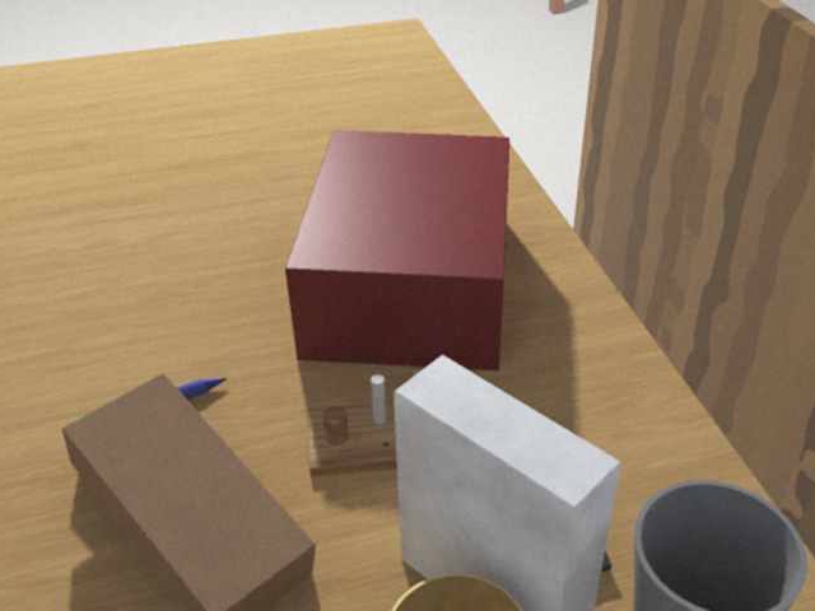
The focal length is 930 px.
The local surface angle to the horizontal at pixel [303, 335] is 90°.
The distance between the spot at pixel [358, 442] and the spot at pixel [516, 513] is 19.9 cm.
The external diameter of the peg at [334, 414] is 1.6 cm.
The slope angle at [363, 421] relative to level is 0°.
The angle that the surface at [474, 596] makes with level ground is 88°.
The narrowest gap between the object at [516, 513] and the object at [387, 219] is 14.1 cm.
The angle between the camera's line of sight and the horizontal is 39°.
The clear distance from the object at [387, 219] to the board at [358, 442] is 4.2 cm.
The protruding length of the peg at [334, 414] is 2.1 cm.
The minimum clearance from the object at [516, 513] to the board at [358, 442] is 5.2 cm.
